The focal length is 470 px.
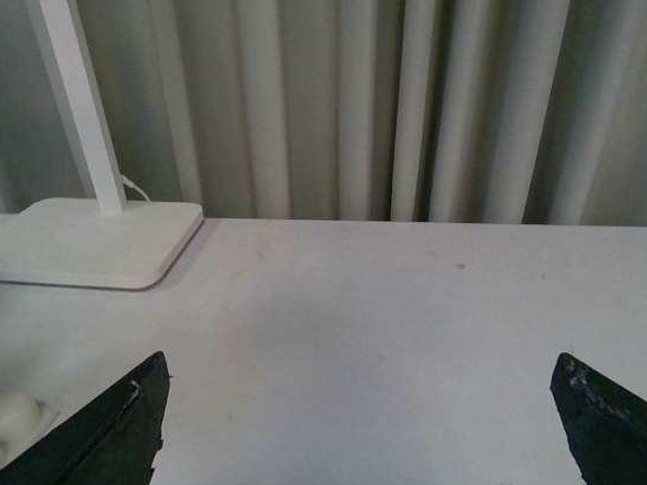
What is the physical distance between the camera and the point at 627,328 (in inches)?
14.31

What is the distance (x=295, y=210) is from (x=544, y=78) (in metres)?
0.305

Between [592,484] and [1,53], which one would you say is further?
[1,53]

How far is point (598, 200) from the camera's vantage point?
53.6cm

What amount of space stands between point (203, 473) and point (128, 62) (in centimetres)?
45.9

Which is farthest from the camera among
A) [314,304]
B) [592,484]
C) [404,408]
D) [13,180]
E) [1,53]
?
[13,180]

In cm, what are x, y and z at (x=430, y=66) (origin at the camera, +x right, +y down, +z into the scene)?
(10.8, -17.8, 48.1)

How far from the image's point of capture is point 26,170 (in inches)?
23.39

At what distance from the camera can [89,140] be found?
47.3cm

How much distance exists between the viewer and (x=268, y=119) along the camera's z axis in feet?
1.703

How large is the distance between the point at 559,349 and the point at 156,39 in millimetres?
480

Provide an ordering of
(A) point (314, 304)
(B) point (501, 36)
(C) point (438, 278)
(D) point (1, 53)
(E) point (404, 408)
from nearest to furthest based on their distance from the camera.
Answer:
(E) point (404, 408), (A) point (314, 304), (C) point (438, 278), (B) point (501, 36), (D) point (1, 53)

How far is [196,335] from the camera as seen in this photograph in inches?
14.27

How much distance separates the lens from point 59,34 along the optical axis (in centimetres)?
42.7

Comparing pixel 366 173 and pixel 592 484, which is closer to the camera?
pixel 592 484

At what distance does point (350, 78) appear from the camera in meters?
0.492

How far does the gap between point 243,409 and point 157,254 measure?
0.195 metres

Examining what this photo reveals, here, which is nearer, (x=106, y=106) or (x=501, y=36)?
(x=501, y=36)

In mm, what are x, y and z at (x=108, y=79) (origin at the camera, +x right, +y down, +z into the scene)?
(-247, -188, 535)

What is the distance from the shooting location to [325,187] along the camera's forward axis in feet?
1.885

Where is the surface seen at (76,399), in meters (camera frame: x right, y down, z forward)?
(-0.166, 0.106, 0.305)

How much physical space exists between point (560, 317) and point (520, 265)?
82mm

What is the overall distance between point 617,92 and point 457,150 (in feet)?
0.503
